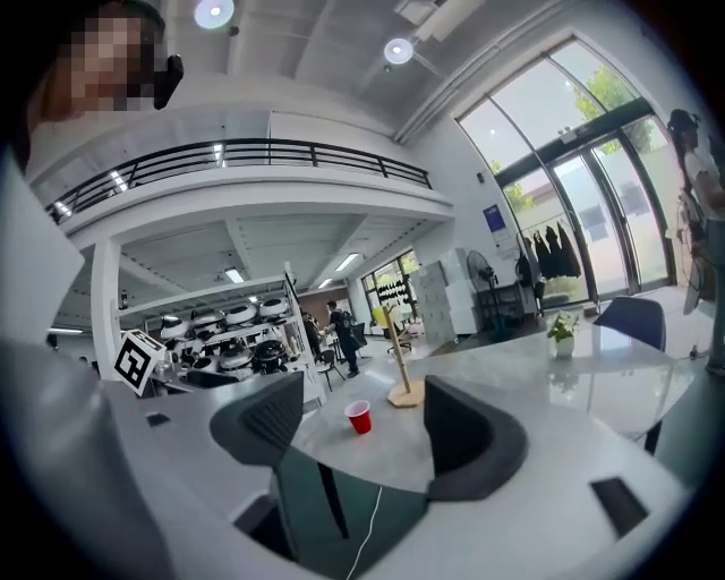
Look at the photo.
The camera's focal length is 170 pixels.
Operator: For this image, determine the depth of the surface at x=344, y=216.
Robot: 2.77 metres
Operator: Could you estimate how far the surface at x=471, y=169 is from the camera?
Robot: 2.65 metres
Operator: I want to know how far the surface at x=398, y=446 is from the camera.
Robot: 0.33 metres
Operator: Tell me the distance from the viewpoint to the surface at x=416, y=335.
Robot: 4.66 metres
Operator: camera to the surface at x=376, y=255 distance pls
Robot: 5.39 metres
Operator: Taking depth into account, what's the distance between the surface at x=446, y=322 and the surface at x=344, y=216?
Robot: 2.90 metres
